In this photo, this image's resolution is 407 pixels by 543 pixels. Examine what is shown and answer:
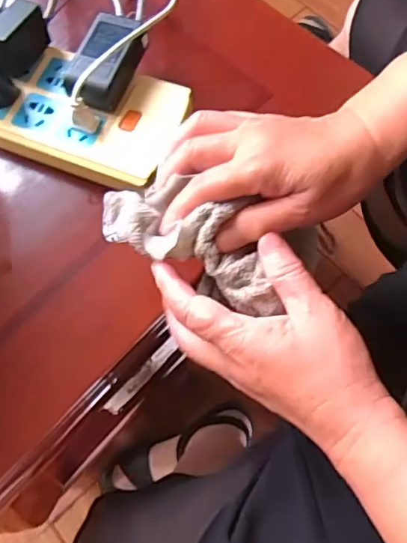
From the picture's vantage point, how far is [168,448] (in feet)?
2.659

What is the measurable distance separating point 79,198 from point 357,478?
12.17 inches

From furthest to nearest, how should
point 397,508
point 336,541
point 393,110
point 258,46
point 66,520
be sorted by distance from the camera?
point 66,520 → point 258,46 → point 336,541 → point 393,110 → point 397,508

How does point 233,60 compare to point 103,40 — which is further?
point 233,60

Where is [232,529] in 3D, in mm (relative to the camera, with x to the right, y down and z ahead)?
(19, 167, 388)

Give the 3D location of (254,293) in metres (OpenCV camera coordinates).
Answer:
(0.029, 0.010, 0.315)

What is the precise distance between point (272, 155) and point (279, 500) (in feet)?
0.792

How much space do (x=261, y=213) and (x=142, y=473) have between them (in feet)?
1.897

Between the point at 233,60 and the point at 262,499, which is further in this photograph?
the point at 233,60

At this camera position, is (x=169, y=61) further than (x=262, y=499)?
Yes

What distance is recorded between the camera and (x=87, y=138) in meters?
0.435

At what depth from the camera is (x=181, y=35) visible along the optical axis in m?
0.515

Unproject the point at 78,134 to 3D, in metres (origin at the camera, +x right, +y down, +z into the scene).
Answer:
(-0.108, -0.119, 0.436)

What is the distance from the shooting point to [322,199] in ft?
1.013

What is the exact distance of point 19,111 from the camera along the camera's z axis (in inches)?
17.61

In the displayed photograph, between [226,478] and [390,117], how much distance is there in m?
0.301

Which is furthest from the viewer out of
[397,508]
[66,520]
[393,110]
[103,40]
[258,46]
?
[66,520]

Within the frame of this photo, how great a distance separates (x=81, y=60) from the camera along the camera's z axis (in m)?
0.417

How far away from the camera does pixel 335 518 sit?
388 millimetres

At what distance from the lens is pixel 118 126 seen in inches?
17.12

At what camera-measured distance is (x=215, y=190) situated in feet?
1.015

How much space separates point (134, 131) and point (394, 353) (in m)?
0.278

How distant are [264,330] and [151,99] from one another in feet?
0.798
